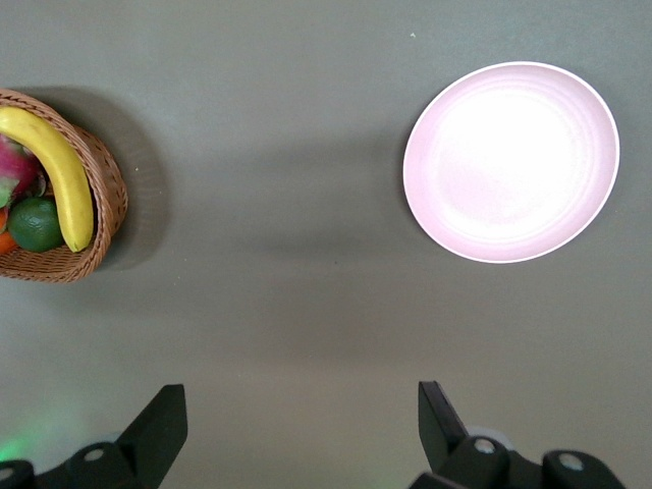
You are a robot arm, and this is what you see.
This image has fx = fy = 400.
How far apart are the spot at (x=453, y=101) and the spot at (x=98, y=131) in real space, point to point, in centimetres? about 44.1 cm
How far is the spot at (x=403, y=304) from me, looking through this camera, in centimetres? about 48.8 cm
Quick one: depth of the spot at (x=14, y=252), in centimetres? about 55.9 cm
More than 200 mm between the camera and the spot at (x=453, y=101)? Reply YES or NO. YES
